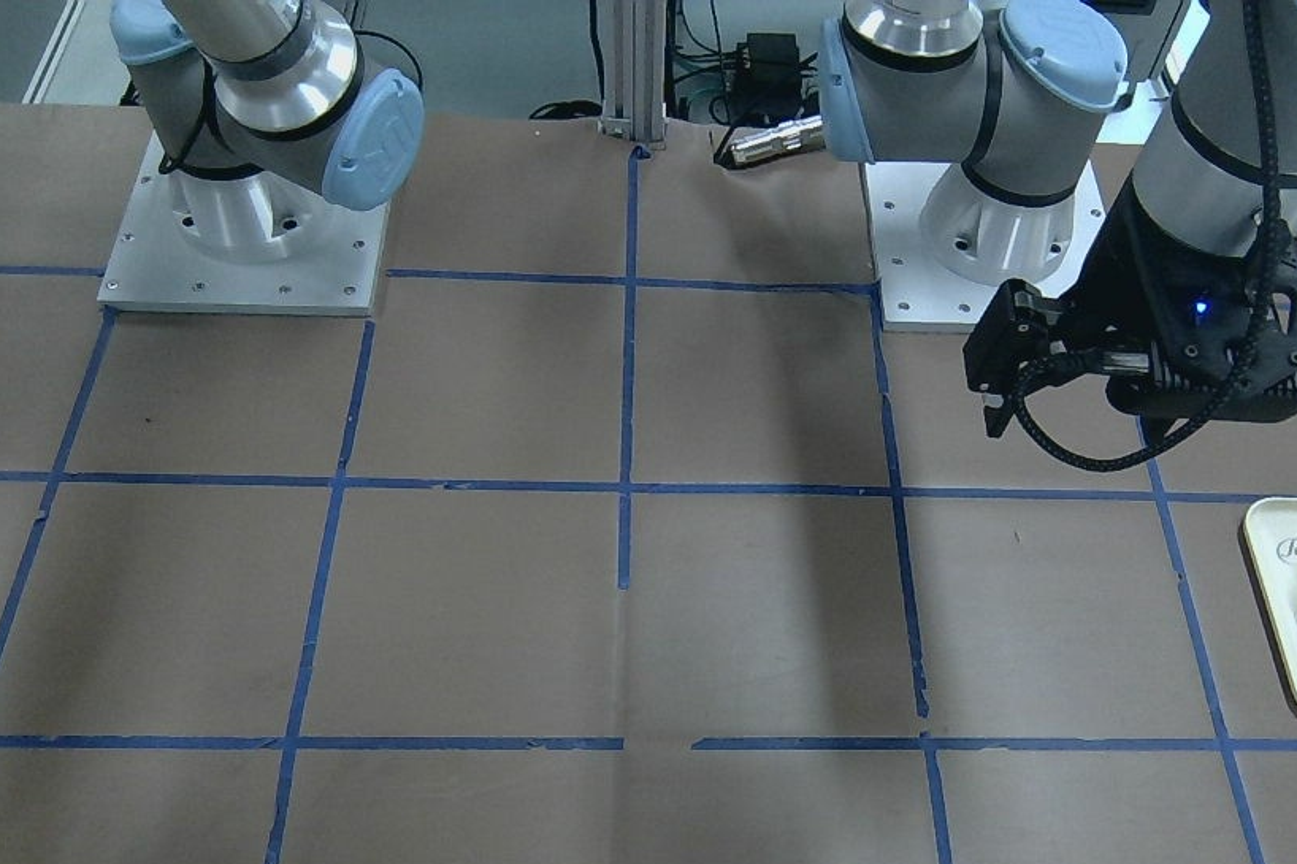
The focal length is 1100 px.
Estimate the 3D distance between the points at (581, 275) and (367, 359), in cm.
22.3
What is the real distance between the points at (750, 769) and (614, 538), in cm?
23.3
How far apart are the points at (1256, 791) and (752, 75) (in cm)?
185.6
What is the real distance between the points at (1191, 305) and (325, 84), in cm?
66.3
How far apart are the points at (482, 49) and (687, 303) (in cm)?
155.0
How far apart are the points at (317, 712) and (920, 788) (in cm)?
46.8
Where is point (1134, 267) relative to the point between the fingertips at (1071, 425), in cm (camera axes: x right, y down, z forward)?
-1.7, -5.1, -13.9
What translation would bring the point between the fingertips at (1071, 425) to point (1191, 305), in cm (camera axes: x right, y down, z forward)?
0.3, -3.2, -15.0
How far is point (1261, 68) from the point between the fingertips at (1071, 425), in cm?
25.3
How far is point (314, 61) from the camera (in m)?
0.819
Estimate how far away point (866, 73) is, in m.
0.921
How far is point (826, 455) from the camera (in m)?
0.995
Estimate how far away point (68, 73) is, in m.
2.240
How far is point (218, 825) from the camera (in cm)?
80.5
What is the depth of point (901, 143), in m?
0.960
